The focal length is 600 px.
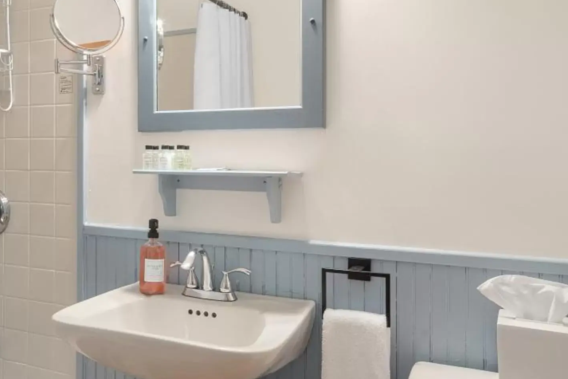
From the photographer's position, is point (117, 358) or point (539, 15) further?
point (539, 15)

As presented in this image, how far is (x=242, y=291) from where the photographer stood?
68.7 inches

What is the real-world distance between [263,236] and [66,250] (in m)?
0.70

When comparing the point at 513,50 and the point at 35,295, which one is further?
the point at 35,295

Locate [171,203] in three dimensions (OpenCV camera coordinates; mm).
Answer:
(-343, 41, 1791)

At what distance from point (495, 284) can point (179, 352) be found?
694 millimetres

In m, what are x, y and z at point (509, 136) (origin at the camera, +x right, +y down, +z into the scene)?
(0.50, -0.12, 1.55)

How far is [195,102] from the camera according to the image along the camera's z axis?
1.79 m

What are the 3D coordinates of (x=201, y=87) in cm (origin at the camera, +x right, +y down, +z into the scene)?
(-25, -30, 178)

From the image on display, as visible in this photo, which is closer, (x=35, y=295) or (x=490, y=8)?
(x=490, y=8)

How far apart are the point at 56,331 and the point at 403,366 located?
0.88 metres

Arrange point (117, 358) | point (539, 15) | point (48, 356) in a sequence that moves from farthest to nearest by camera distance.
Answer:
point (48, 356) > point (539, 15) > point (117, 358)

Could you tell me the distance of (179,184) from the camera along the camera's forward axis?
1.80m

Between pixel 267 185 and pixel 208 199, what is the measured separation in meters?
0.20

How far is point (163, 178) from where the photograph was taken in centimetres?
176

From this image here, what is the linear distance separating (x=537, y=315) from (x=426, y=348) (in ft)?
0.95

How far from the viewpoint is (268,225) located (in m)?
1.73

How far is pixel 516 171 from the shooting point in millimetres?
1541

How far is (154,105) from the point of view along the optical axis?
182 centimetres

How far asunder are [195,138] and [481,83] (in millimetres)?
759

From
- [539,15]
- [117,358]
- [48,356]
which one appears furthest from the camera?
[48,356]

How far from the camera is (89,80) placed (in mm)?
1892

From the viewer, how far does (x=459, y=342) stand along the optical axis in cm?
155
